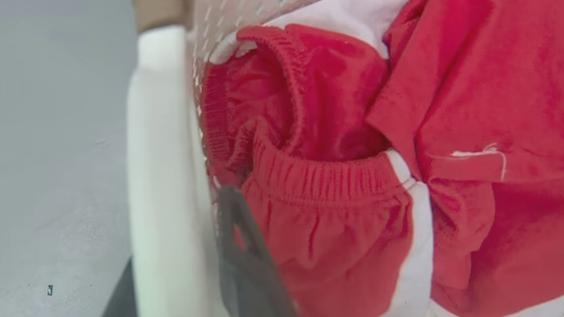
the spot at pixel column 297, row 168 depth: 6.7in
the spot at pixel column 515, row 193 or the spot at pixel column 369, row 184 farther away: the spot at pixel column 515, row 193
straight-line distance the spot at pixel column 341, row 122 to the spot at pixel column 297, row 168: 1.7in
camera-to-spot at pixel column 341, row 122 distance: 7.9in
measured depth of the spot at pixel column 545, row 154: 9.0in
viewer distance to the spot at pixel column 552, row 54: 8.7in
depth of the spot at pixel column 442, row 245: 8.6in
